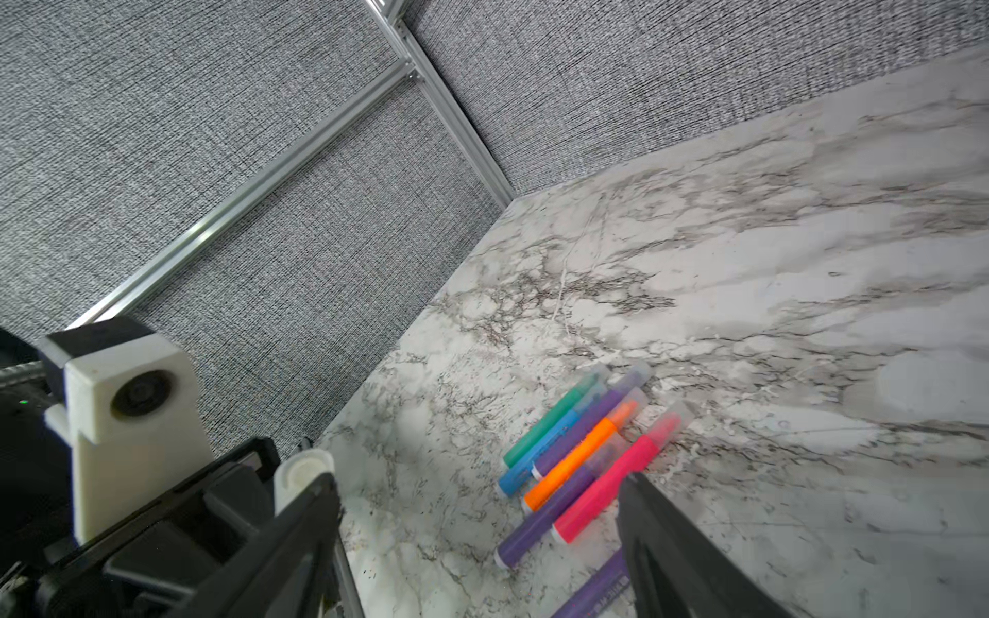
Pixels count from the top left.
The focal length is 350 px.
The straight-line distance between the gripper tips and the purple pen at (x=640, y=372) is 25 cm.
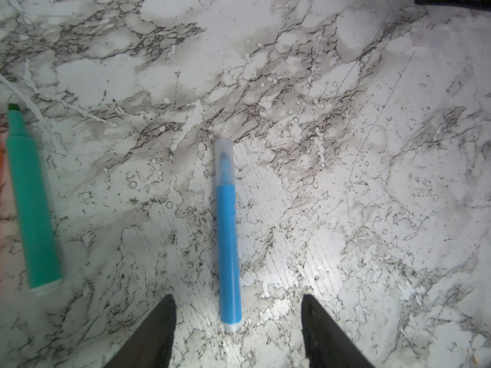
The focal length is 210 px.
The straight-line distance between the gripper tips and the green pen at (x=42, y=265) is 13 cm.
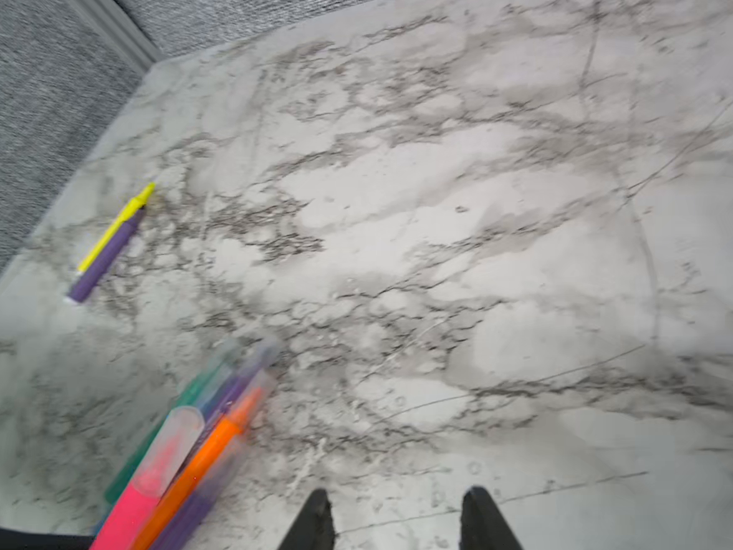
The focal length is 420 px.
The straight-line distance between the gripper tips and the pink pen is 14 cm.
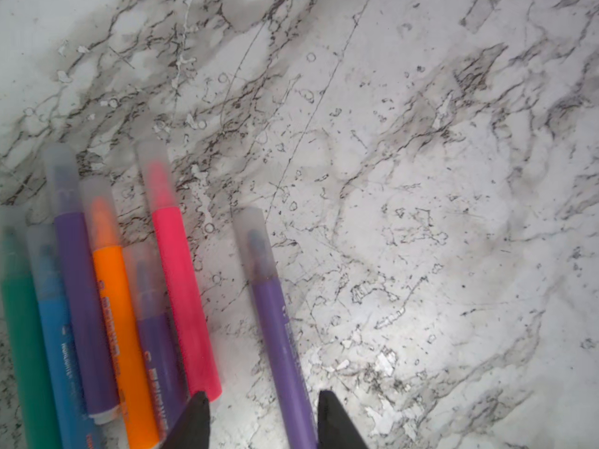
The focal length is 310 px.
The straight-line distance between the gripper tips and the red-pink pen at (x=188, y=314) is 7 cm.
